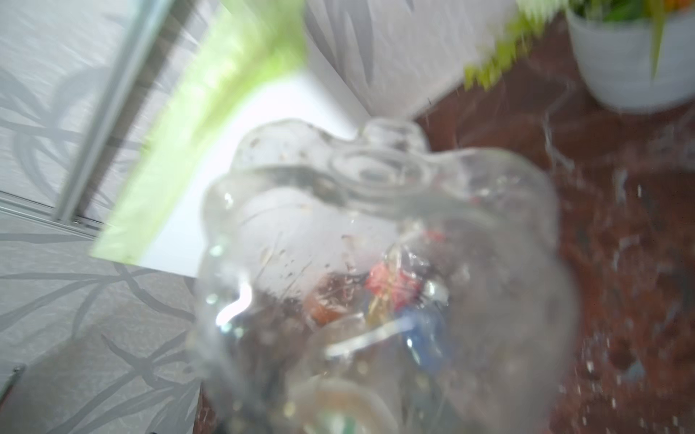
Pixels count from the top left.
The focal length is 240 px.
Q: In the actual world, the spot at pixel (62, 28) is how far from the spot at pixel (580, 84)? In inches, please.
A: 27.3 in
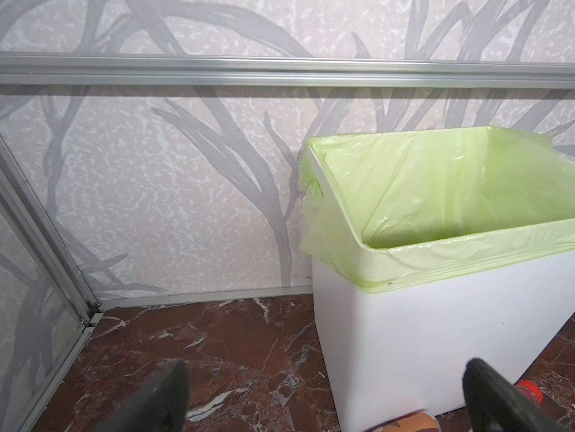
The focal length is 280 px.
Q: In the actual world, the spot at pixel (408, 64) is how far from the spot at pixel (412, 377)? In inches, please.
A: 14.6 in
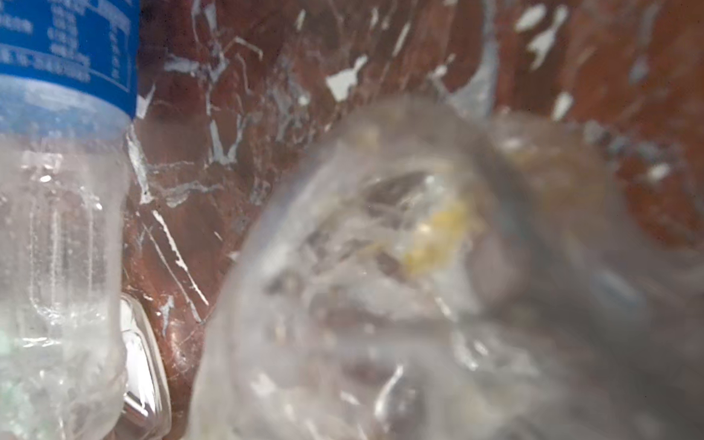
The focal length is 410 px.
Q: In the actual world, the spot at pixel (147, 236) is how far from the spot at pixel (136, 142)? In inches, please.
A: 1.2 in
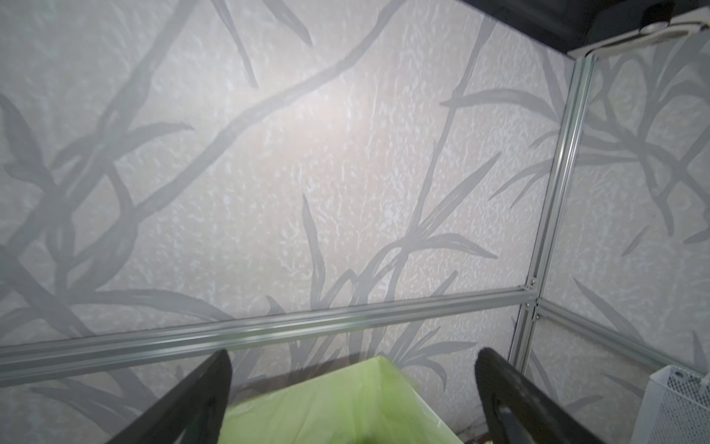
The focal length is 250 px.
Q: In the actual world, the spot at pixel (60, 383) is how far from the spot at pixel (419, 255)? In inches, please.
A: 23.1 in
